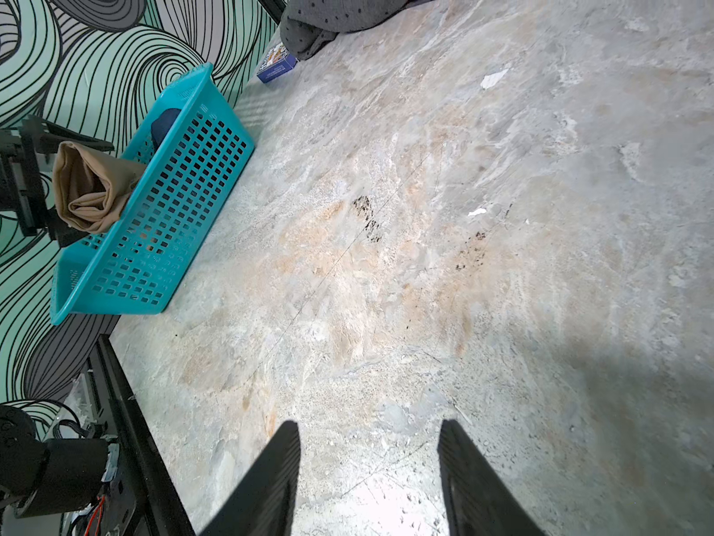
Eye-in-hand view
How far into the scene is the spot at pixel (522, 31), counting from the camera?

~0.244 m

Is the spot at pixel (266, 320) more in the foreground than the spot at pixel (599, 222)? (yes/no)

No

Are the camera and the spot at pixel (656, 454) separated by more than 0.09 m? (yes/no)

Yes

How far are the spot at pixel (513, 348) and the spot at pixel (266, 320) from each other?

~0.211 m

